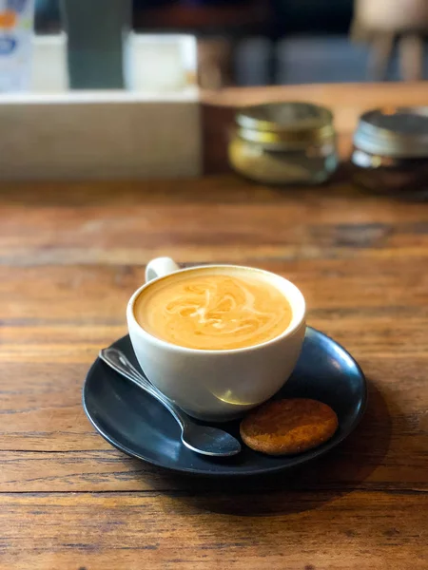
> What is the depth value of the glass jar with metal lid at (284,143)?
[a] 16.2 inches [b] 76.7 inches [c] 35.3 inches
[c] 35.3 inches
> Now find how far the spot at (404,370) is from the black saucer at (163,430).
[a] 10.6 inches [b] 6.3 inches
[b] 6.3 inches
> Where along the depth axis is the black saucer, counting from the camera?
[a] 12.7 inches [b] 21.8 inches
[b] 21.8 inches
